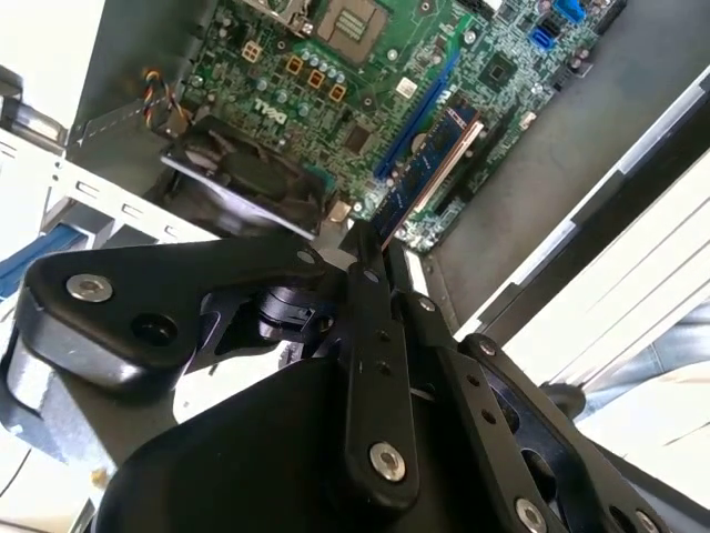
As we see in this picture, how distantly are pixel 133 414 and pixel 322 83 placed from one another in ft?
1.014

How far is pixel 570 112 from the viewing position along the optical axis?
31.0 centimetres

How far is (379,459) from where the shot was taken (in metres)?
0.063

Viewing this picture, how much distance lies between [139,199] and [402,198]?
0.137 m

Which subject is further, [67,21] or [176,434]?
[67,21]

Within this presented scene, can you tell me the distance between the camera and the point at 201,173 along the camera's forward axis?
8.86 inches

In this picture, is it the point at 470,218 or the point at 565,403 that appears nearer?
the point at 470,218

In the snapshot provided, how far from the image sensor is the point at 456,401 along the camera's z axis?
3.26 inches

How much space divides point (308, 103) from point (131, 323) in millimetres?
301

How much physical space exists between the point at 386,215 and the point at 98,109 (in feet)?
0.567

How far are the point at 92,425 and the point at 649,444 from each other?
1054mm

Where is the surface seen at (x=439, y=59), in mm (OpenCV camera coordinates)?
(62, -149, 316)

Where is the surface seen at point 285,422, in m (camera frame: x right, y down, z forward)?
(-0.011, 0.025, 0.071)

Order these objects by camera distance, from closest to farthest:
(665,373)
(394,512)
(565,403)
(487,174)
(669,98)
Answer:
1. (394,512)
2. (669,98)
3. (487,174)
4. (565,403)
5. (665,373)

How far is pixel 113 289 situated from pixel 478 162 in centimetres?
33.4

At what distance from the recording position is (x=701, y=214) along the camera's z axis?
0.404m

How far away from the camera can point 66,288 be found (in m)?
0.069

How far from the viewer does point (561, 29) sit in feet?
1.026

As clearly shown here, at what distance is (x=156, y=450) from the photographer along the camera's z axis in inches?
2.26

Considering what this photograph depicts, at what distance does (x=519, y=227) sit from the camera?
1.003ft

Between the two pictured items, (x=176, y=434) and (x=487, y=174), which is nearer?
(x=176, y=434)

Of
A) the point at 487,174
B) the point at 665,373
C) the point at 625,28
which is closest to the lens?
the point at 625,28

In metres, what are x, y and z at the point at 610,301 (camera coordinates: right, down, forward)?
(0.269, 0.038, 0.456)
